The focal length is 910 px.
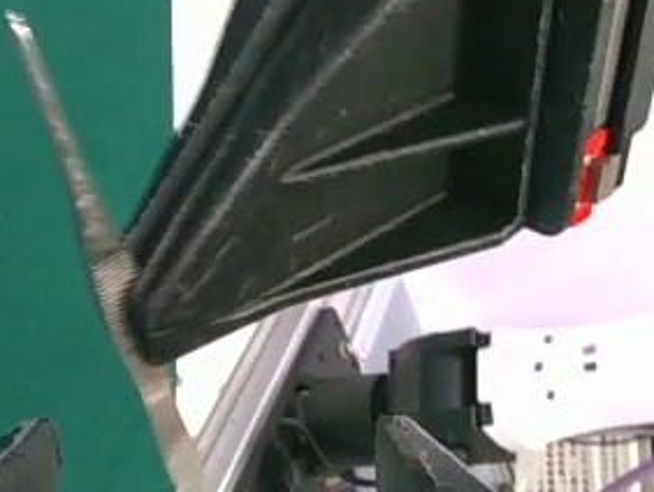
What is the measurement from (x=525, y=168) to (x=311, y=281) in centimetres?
4.6

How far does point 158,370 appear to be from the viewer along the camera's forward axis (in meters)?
0.148

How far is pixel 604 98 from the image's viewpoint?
16.6 centimetres

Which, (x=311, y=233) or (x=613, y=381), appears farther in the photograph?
(x=613, y=381)

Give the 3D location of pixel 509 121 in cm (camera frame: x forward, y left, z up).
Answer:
(16.5, -3.2, 2.2)

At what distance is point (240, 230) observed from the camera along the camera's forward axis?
14.4cm

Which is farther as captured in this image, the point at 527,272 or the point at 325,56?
the point at 527,272

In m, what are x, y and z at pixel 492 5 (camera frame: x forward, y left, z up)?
(0.160, -0.028, 0.041)

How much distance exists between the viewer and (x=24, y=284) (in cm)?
41.0

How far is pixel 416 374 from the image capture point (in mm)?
560

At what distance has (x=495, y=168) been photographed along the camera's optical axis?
17.3 cm

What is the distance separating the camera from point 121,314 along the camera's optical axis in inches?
5.57

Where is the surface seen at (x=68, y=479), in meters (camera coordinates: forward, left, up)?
(0.413, 0.121, -0.109)

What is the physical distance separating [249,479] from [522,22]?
44.1 cm

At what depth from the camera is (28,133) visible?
431 millimetres

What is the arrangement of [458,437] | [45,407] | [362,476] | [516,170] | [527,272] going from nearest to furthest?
1. [516,170]
2. [45,407]
3. [458,437]
4. [362,476]
5. [527,272]

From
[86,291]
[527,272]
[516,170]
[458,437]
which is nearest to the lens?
[516,170]

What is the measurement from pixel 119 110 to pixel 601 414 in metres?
0.315

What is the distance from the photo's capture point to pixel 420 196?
0.175m

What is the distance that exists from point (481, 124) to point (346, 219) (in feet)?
0.097

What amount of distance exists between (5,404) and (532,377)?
0.290 meters

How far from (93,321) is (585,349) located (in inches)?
10.60

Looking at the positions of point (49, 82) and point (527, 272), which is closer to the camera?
point (49, 82)
